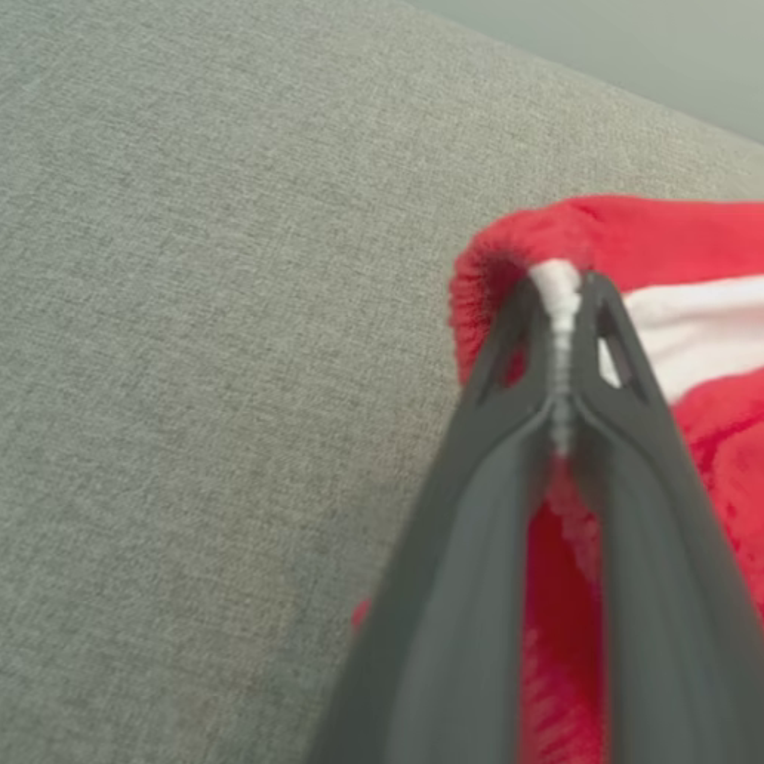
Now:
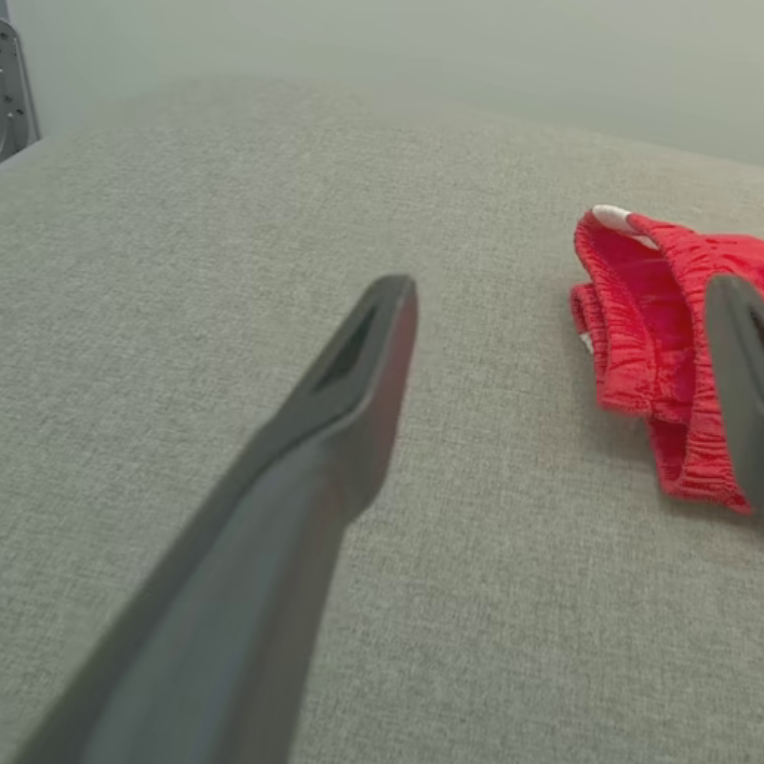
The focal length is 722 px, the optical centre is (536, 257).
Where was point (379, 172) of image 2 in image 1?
[166, 137]
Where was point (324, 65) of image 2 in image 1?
out of view
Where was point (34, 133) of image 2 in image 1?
out of view
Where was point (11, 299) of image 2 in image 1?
out of view
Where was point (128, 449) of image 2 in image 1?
out of view
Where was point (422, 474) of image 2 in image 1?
out of view
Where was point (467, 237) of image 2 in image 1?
[295, 316]
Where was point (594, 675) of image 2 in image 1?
out of view
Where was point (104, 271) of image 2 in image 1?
out of view
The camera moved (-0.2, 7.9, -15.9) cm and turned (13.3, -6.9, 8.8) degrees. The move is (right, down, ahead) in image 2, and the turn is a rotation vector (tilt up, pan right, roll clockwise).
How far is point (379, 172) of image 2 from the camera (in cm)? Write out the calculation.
Same point in image 1: (166, 137)
Lens distortion: small
With the camera's turn undone = (166, 137) rotated by (-13.3, 6.9, -8.8) degrees = (270, 355)
Shift in y = 355 − 172 = 183 px
Pixels from centre = 355 − 257 = 98 px
Depth = (focal length × move down − pixels from centre × move ahead) ÷ shift = (722 × 7.9 − 98 × (-15.9)) ÷ 183 = (5703.8 − (-1558.2)) ÷ 183 = 7262 ÷ 183 = 39.7 cm
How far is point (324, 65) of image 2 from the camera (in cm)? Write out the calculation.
Same point in image 1: out of view, so can't triangulate
Depth by eye ≈ 81.2 cm
